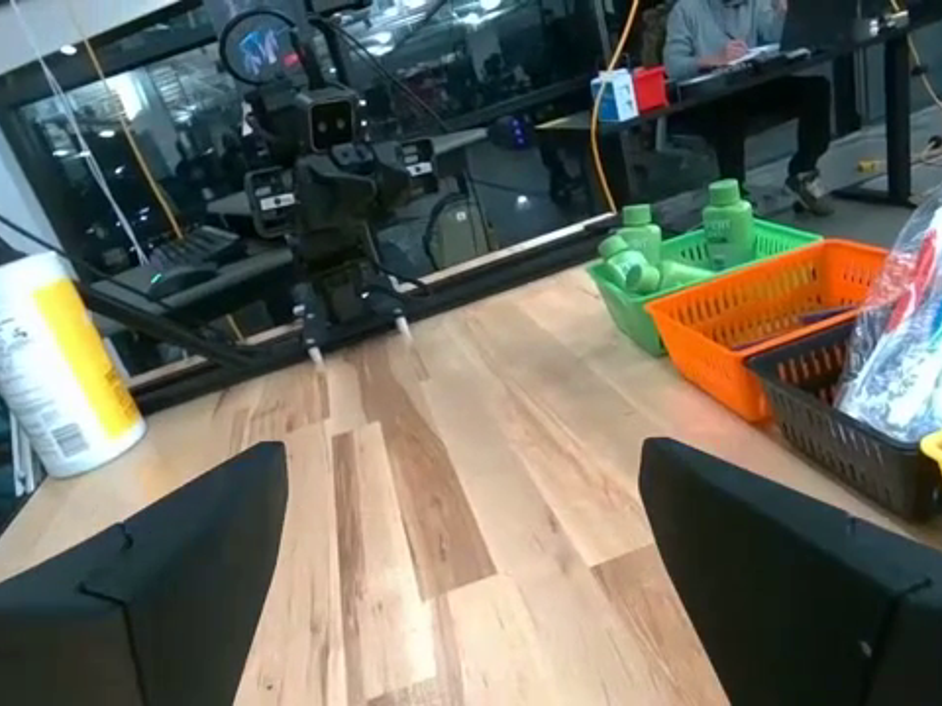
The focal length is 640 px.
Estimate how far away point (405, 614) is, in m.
0.334
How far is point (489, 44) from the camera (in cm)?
341.1
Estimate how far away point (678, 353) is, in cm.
44.6
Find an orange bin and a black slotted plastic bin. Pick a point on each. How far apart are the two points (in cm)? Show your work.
Orange bin: at (744, 312), depth ≈ 46.6 cm
Black slotted plastic bin: at (880, 463), depth ≈ 28.1 cm
Offset in the image plane ≈ 8.6 cm
Depth offset = 46.6 - 28.1 = 18.5 cm
Total distance = √(offset in the image plane² + depth offset²) = √(8.6² + 18.5²) = 20.4 cm
